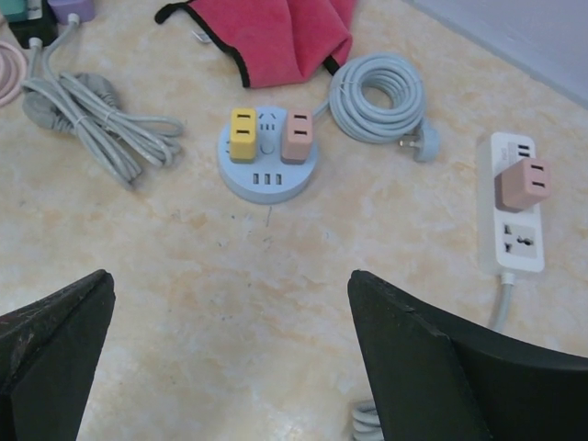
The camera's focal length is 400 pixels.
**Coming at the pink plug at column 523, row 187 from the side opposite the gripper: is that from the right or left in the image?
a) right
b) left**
a) right

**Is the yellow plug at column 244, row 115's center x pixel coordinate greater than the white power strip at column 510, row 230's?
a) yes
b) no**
b) no

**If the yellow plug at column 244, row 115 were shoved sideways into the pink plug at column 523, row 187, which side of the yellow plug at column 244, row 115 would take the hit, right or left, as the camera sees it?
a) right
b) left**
a) right

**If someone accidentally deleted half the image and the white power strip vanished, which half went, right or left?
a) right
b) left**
a) right

